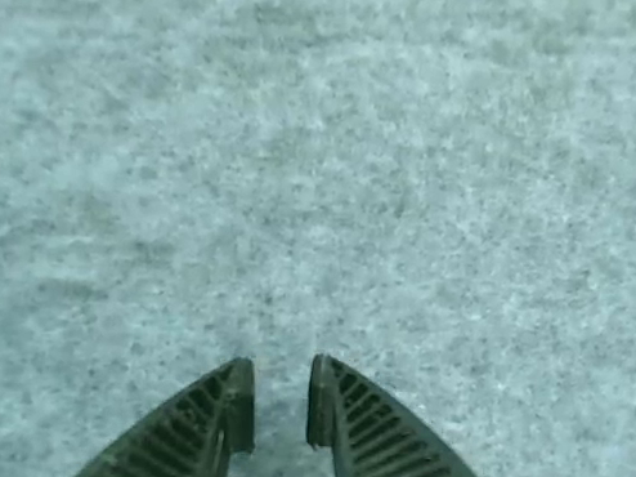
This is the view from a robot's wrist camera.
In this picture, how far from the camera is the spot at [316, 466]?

I'd estimate 158 millimeters.

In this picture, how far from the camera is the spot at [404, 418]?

I'd estimate 101 millimeters.

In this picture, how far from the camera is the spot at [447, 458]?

I'd estimate 91 millimeters.

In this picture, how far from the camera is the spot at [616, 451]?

I'd estimate 175 millimeters.

